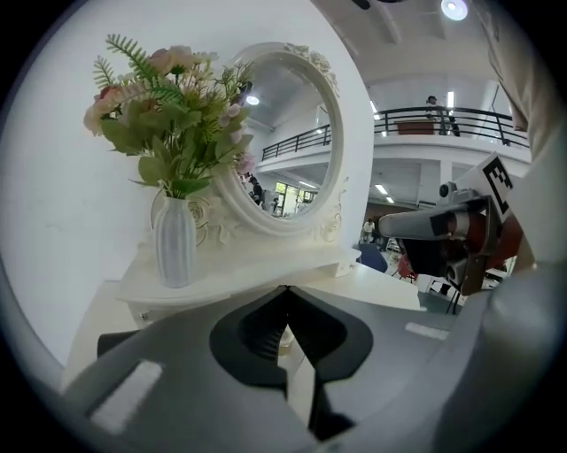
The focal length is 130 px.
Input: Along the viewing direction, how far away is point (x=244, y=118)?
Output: roughly 160 mm
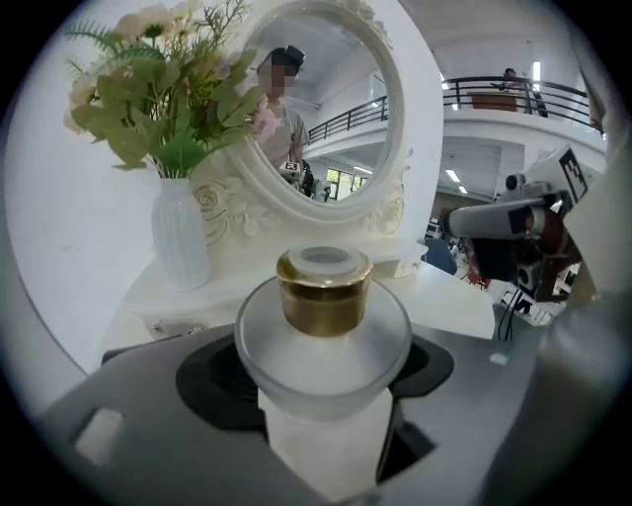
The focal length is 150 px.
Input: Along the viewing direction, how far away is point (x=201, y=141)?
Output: roughly 125 mm
